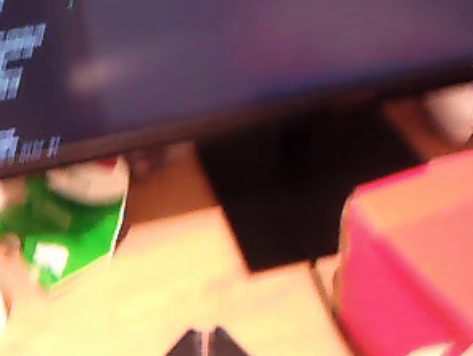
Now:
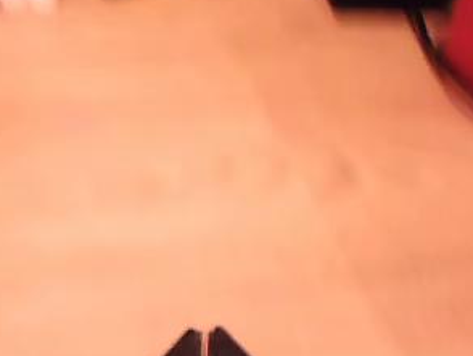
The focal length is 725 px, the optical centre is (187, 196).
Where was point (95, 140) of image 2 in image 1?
out of view
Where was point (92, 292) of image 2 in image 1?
out of view
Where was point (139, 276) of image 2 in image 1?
out of view
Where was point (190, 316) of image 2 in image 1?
out of view
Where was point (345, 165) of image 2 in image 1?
out of view
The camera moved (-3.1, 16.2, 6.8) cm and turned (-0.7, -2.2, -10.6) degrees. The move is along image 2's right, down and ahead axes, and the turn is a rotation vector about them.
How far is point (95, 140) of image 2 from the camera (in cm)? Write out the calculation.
In image 1: out of view, so can't triangulate
Depth by eye ≈ 35.7 cm
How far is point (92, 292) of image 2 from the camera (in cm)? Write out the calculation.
In image 1: out of view, so can't triangulate
Depth by eye ≈ 27.9 cm
